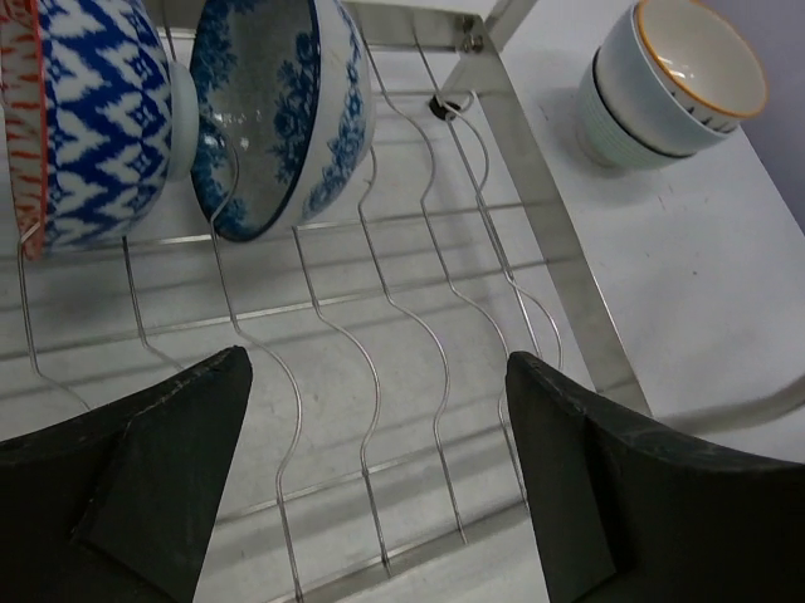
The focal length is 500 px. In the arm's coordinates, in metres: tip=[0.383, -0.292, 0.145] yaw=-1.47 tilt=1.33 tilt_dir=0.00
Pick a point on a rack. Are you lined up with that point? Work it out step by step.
Rack: at (379, 314)
Spot straight below the gripper: (291, 430)
Gap right in the picture ≈ 0.046 m
Gap up in the picture ≈ 0.072 m
Picture right, in the arm's axes = (cos(yaw), sin(yaw)) = (cos(-1.47), sin(-1.47)) = (0.101, -0.995)
Picture up, in the arm's axes = (-sin(yaw), cos(yaw)) = (0.995, 0.101)
Move = gap right × picture right + gap up × picture up = 0.046 × (0.101, -0.995) + 0.072 × (0.995, 0.101) = (0.076, -0.038) m
Goal = tip + move = (0.383, -0.292) + (0.076, -0.038) = (0.459, -0.330) m
Distance to move = √(0.076² + (-0.038)²) = 0.085 m
Lined up (within 0.02 m)? 0.085 ≥ 0.02, so no
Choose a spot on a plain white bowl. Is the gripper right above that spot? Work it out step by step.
Plain white bowl: at (635, 94)
Spot straight below the gripper: (291, 430)
Gap right in the picture ≈ 0.198 m
Gap up in the picture ≈ 0.226 m
Picture right, in the arm's axes = (cos(yaw), sin(yaw)) = (cos(-1.47), sin(-1.47)) = (0.101, -0.995)
Picture up, in the arm's axes = (-sin(yaw), cos(yaw)) = (0.995, 0.101)
Move = gap right × picture right + gap up × picture up = 0.198 × (0.101, -0.995) + 0.226 × (0.995, 0.101) = (0.245, -0.174) m
Goal = tip + move = (0.383, -0.292) + (0.245, -0.174) = (0.628, -0.466) m
Distance to move = √(0.245² + (-0.174)²) = 0.301 m
Lined up (within 0.02 m)? 0.301 ≥ 0.02, so no
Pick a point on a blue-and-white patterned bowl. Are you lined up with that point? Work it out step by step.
Blue-and-white patterned bowl: at (107, 84)
Spot straight below the gripper: (291, 430)
Gap right in the picture ≈ -0.088 m
Gap up in the picture ≈ 0.072 m
Picture right, in the arm's axes = (cos(yaw), sin(yaw)) = (cos(-1.47), sin(-1.47)) = (0.101, -0.995)
Picture up, in the arm's axes = (-sin(yaw), cos(yaw)) = (0.995, 0.101)
Move = gap right × picture right + gap up × picture up = -0.088 × (0.101, -0.995) + 0.072 × (0.995, 0.101) = (0.063, 0.095) m
Goal = tip + move = (0.383, -0.292) + (0.063, 0.095) = (0.446, -0.197) m
Distance to move = √(0.063² + 0.095²) = 0.114 m
Lined up (within 0.02 m)? 0.114 ≥ 0.02, so no
